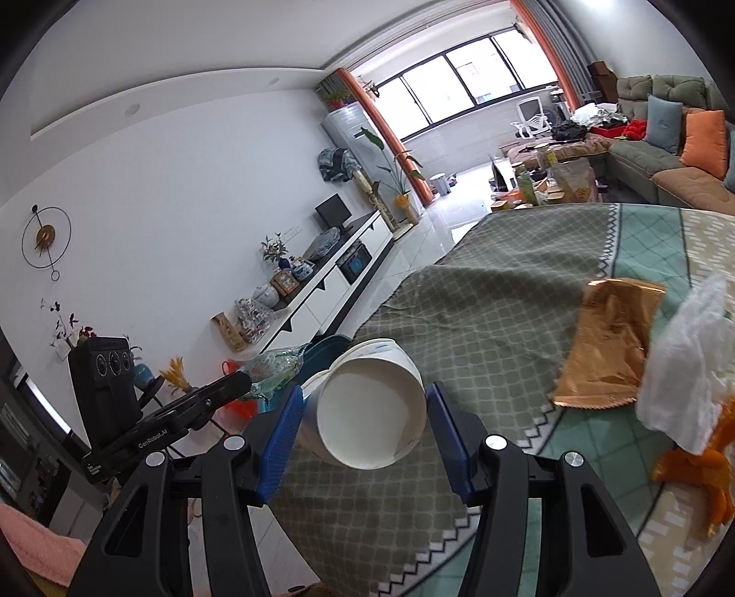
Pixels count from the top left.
The distance between the lens and pixel [496, 189] is 1395 millimetres.
In this image, the depth of pixel [274, 479] is roughly 72 millimetres.
Looking at pixel [475, 244] and pixel [501, 322], the one further back is pixel [475, 244].
Looking at pixel [468, 169] and pixel [542, 302], the one further back is pixel [468, 169].
Looking through the camera, pixel [309, 148] is about 2723 millimetres away.
